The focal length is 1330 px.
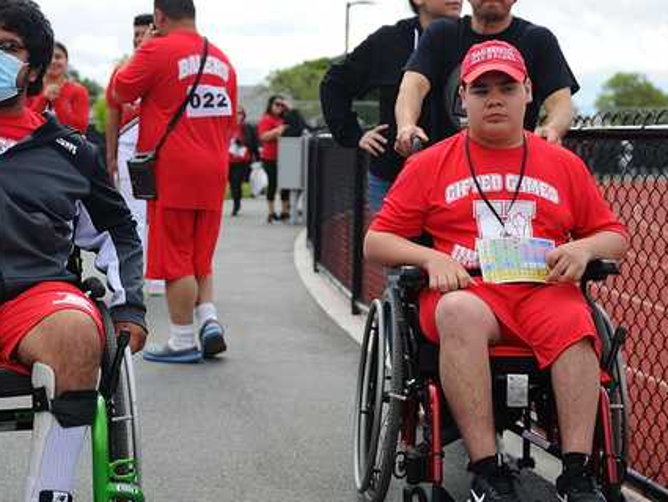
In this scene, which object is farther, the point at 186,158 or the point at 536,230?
the point at 186,158

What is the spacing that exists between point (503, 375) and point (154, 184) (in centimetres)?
361

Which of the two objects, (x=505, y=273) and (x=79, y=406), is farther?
(x=505, y=273)

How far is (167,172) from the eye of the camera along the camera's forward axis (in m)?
7.44

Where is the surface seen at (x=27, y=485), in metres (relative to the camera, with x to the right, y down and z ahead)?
(-0.83, 0.64, 3.57)

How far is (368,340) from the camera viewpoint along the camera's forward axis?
15.6ft

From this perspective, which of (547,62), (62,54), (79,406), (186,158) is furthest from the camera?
(62,54)

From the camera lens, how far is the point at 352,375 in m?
7.36

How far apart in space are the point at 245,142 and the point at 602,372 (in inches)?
820

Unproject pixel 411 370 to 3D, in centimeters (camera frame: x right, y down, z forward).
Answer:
(24, 38, 426)

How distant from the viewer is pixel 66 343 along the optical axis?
3.54 metres

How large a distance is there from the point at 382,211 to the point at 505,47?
0.69 metres

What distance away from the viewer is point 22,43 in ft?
12.9

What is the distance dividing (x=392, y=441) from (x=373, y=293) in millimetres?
5910

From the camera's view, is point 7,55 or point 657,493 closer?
point 7,55

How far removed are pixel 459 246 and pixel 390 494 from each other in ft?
3.47

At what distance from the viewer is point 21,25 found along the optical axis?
3.93 m

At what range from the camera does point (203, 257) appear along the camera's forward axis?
7.66 metres

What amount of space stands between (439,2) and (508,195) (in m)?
1.97

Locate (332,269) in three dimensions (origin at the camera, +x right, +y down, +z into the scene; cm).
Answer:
(-2, 17, 1189)

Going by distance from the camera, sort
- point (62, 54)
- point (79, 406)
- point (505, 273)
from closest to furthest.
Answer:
point (79, 406) → point (505, 273) → point (62, 54)

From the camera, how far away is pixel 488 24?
531 cm

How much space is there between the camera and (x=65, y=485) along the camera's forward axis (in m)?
3.57
